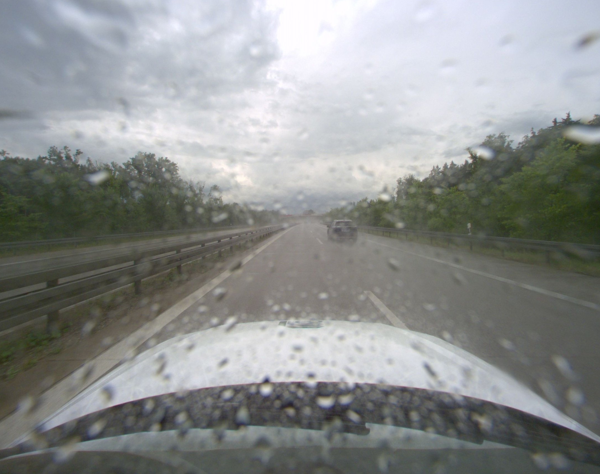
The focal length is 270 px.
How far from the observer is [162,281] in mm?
7302

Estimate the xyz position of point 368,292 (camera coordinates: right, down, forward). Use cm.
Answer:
(144, 114, 582)

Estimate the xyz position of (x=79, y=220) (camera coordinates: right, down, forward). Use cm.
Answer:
(-1856, -139, 2239)

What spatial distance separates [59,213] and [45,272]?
76.1 feet

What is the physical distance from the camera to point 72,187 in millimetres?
21564

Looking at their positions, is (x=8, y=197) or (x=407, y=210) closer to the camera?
(x=8, y=197)

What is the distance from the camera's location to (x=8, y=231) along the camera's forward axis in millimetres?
18174

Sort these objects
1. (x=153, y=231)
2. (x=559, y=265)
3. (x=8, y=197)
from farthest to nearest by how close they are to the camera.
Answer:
(x=153, y=231)
(x=8, y=197)
(x=559, y=265)

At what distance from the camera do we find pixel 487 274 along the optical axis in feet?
24.2

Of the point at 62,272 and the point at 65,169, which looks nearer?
the point at 62,272

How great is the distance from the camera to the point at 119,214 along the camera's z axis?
28.4m

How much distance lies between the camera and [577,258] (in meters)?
9.63

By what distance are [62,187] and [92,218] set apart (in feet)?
14.1

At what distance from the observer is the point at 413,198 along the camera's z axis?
89.8 ft

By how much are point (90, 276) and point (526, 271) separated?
34.9 ft

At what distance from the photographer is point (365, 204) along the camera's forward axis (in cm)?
4995

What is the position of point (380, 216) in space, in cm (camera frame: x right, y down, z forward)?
(1161, -301, 3898)

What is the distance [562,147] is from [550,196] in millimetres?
2742

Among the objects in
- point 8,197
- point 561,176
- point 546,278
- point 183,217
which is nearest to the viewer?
point 546,278

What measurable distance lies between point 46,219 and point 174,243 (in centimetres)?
2073

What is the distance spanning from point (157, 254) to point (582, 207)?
52.6 feet

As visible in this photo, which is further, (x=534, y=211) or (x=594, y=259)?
(x=534, y=211)

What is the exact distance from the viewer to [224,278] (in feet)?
24.3
